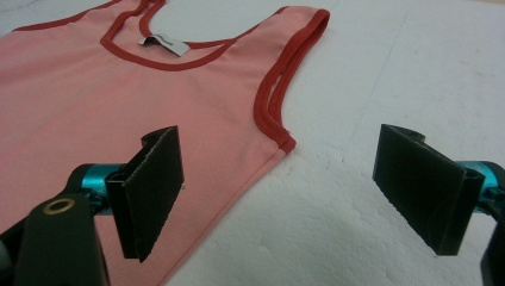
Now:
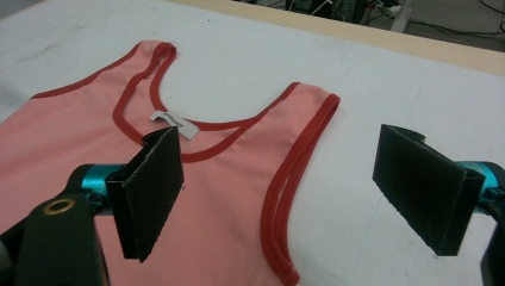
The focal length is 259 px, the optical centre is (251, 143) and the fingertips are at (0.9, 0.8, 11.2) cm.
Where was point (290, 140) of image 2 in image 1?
[281, 42]
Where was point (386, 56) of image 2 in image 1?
out of view
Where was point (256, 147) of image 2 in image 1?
[247, 54]
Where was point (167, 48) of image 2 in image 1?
out of view
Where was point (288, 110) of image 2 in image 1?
[279, 21]
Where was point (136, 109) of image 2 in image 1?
[125, 36]
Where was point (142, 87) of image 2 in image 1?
[131, 22]
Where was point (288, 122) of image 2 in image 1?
[280, 28]
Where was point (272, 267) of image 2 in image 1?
[266, 134]
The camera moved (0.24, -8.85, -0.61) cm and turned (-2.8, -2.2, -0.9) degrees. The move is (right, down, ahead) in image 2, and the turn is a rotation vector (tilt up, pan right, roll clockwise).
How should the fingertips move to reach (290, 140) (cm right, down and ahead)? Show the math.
Match in image 1: (281, 42)
Lens distortion: small
Corrected for the turn = (281, 42) rotated by (2.8, 2.2, 0.9) degrees = (294, 27)
Shift in y = 27 - 140 = -113 px
Pixels from centre = 27 - 143 = -116 px
Depth = (focal length · move down - pixels from centre · move ahead) / shift = (259 · (-8.85) - (-116) · (-0.61)) / (-113) = (-2292.15 - 70.76) / (-113) = -2362.91 / (-113) = 20.9 cm
Right of the camera = (x - centre x) · depth / focal length = (290 - 251) · 20.9 / 259 = 3.1 cm
Down from the camera = (y - centre y) · depth / focal length = (140 - 143) · 20.9 / 259 = -0.2 cm
Offset = (right, down, depth) - fingertips = (3.1, -0.2, 20.9) - (0.9, 0.8, 11.2) = (2.2, -1.0, 9.7) cm
Would closing now pinch that exact spot? no
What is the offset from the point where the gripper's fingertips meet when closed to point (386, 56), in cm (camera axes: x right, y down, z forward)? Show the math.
Match in image 1: out of view, so can't triangulate
Estimated depth ≈ 28.9 cm
Right of the camera ≈ 15.2 cm
Down from the camera ≈ -9.8 cm
Offset = (right, down, depth) - fingertips = (15.2, -9.8, 28.9) - (0.9, 0.8, 11.2) = (14.3, -10.6, 17.7) cm
Would closing now pinch that exact spot? no
